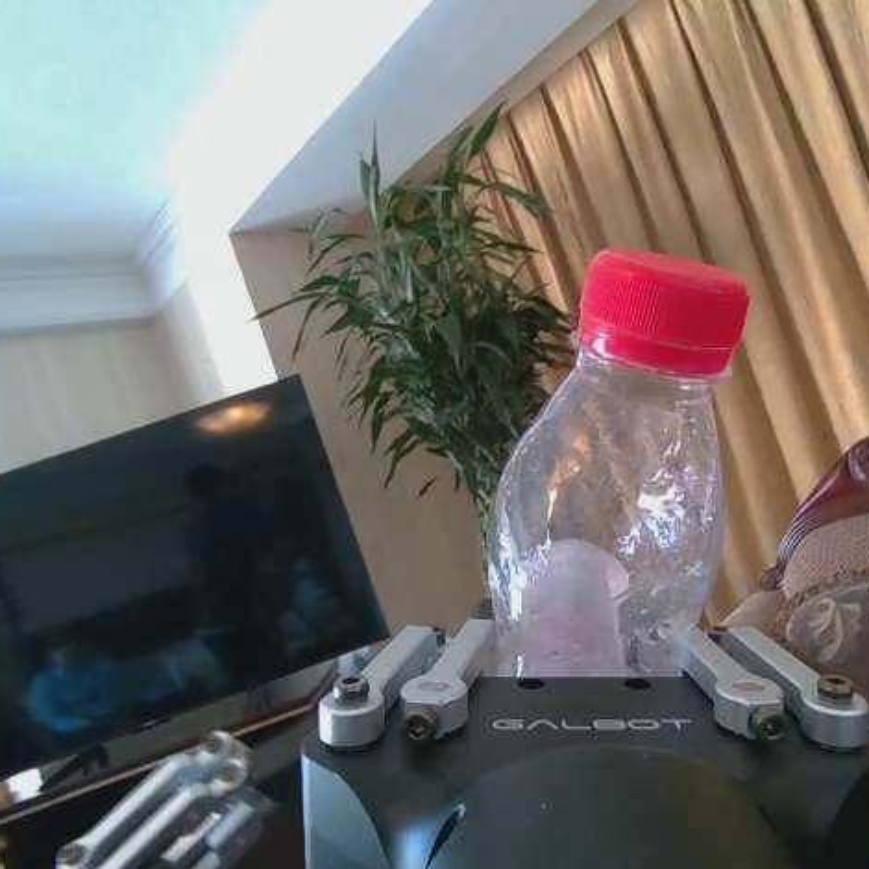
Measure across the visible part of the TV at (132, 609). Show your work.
Real span ≈ 89.6 cm
Edge pixels: (76, 450), (170, 717)
Span in the image = √((170 − 76)² + (717 − 450)²) = 283 px
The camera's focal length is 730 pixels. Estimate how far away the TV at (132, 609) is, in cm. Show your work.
Depth = focal length × real span / span in the image = 730 × 89.6 / 283 = 231.1 cm
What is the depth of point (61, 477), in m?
2.252
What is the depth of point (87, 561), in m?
2.243
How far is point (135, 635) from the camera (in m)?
2.262
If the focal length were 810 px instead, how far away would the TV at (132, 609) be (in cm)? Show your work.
Depth = focal length × real span / span in the image = 810 × 89.6 / 283 = 256.5 cm
